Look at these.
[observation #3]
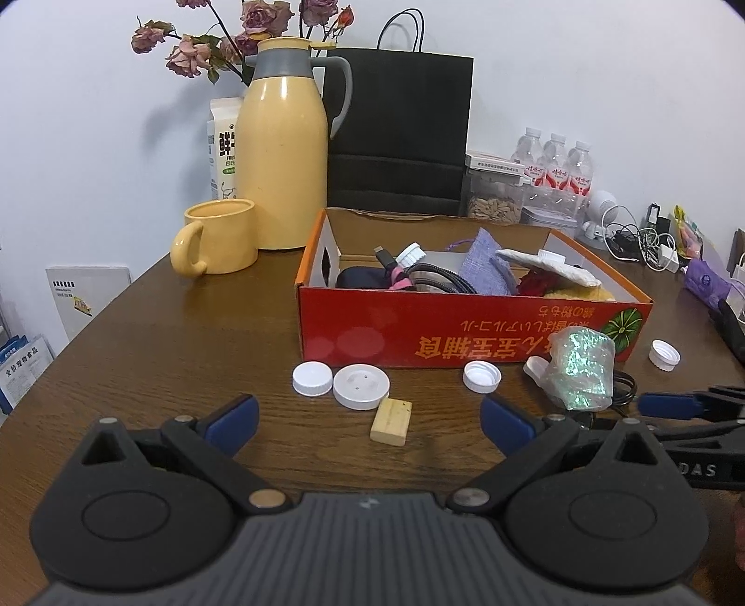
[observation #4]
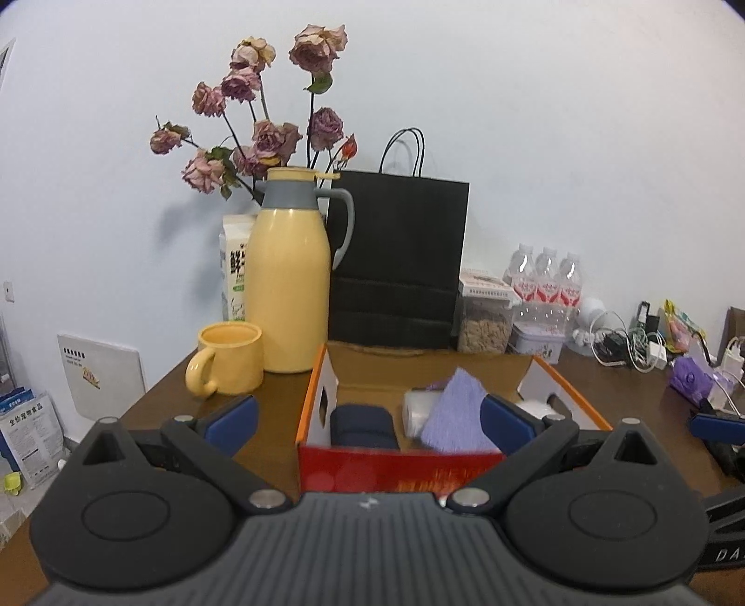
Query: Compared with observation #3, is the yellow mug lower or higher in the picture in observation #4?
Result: lower
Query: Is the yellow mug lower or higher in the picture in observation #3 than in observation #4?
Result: higher
